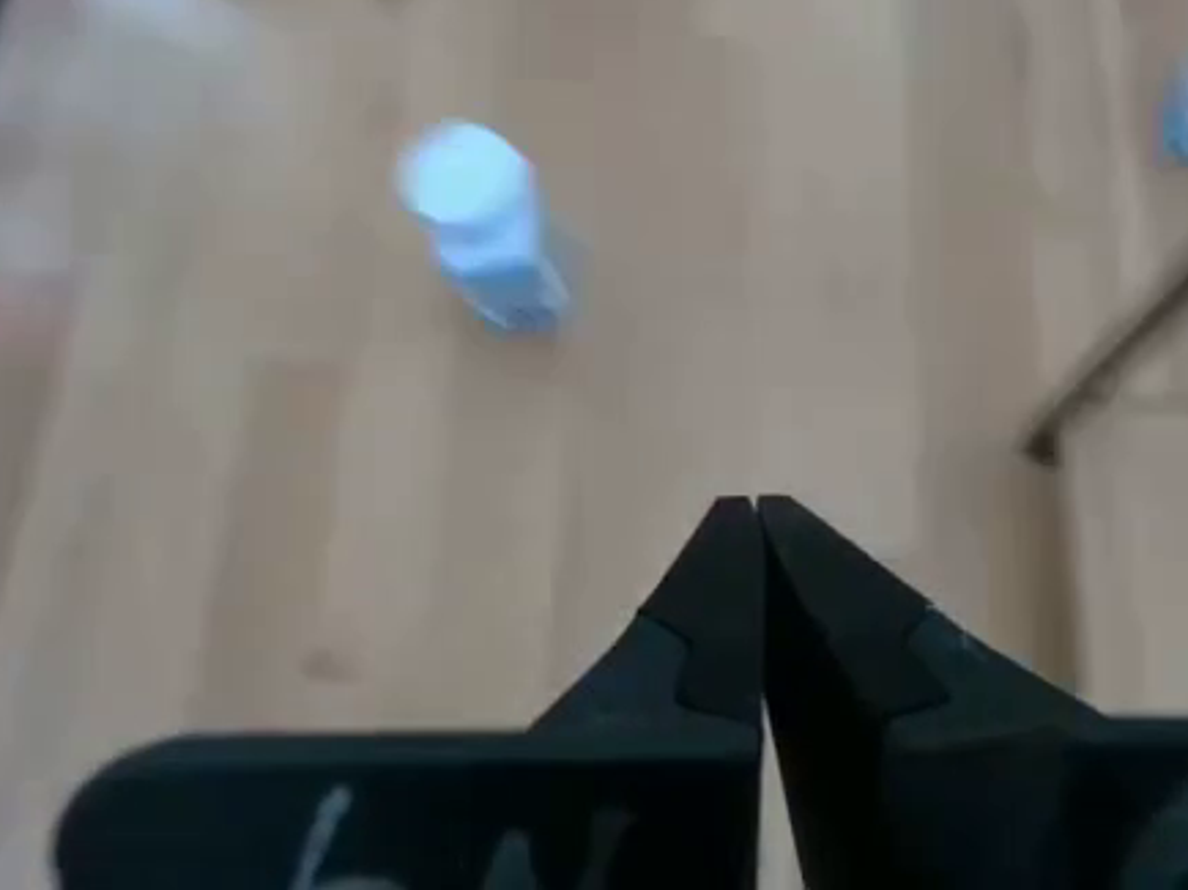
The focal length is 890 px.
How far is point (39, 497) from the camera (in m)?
0.377
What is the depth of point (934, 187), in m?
0.376
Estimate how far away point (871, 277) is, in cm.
36.6
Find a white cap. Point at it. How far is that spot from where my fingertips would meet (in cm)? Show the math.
Where the fingertips would meet: pixel (768, 546), depth ≈ 10.9 cm
White cap: pixel (466, 176), depth ≈ 30.5 cm
Ahead = object depth − fingertip depth = 30.5 − 10.9 = 19.6 cm
Right of the fingertips ≈ -8.5 cm
Down from the fingertips ≈ -9.4 cm
Distance = √(ahead² + right² + down²) = √(19.6² + (-8.5)² + (-9.4)²) = 23.3 cm
